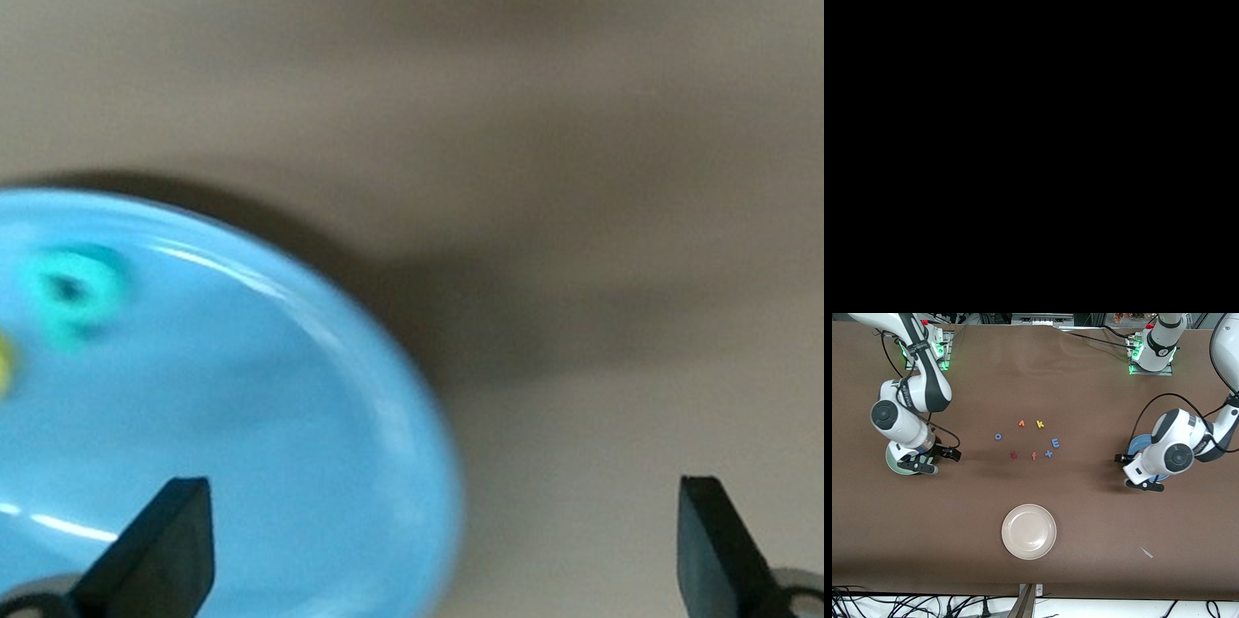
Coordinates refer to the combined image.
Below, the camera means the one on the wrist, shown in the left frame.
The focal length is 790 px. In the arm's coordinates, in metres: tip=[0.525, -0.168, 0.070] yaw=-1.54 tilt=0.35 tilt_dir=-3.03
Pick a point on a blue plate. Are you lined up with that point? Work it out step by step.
Blue plate: pixel (247, 410)
Where the gripper would land: (454, 294)
Offset right in the picture ≈ -0.065 m
Offset up in the picture ≈ -0.034 m
Picture right, in the arm's axes = (cos(yaw), sin(yaw)) = (cos(-1.54), sin(-1.54)) = (0.031, -1.000)
Picture up, in the arm's axes = (-sin(yaw), cos(yaw)) = (1.000, 0.031)
Move = offset right · picture right + offset up · picture up = -0.065 · (0.031, -1.000) + (-0.034) · (1.000, 0.031) = (-0.036, 0.064) m
Goal = tip + move = (0.525, -0.168) + (-0.036, 0.064) = (0.489, -0.104) m
Distance to move = √((-0.036)² + 0.064²) = 0.073 m
Lined up (within 0.02 m)? 0.073 ≥ 0.02, so no
